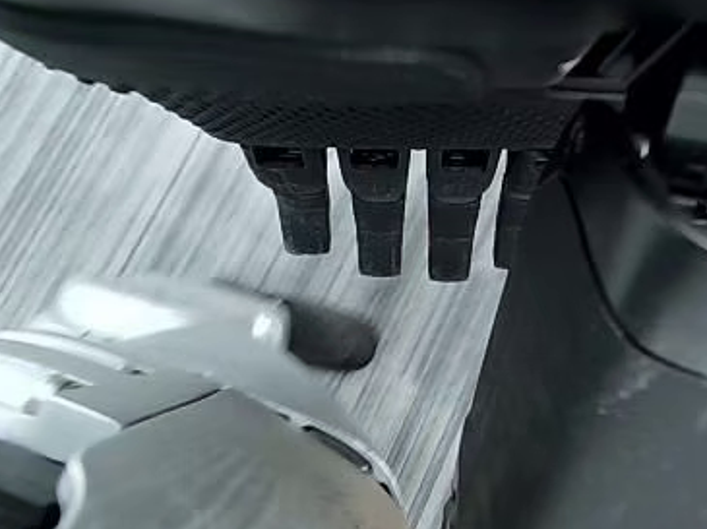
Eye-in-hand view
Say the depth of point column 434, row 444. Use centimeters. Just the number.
61.2
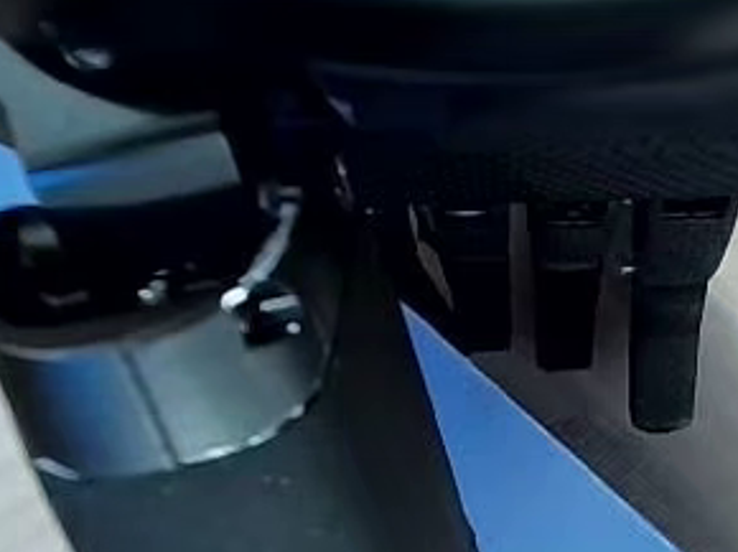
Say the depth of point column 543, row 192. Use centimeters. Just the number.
7.2
